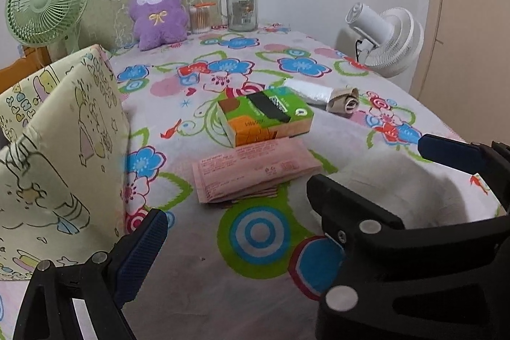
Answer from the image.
The camera sees the green-and-orange tissue pack at <267, 117> at a depth of 18.0 cm.
In the depth comparison of the purple plush and the cloth, the closer one is the cloth.
The longest measurement of the pink pack at <256, 172> is around 9.1 cm.
From the lens, the pink pack at <256, 172> is about 15.5 cm away.
